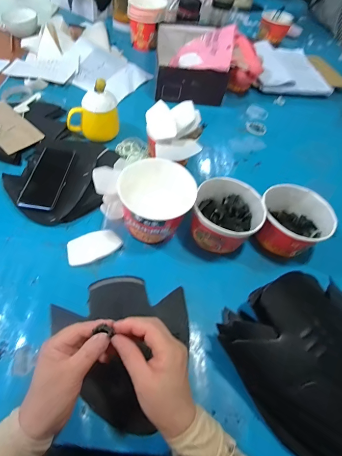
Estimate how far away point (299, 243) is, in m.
0.48
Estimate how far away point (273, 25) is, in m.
1.08
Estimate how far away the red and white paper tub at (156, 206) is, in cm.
53.0
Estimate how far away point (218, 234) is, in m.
0.48
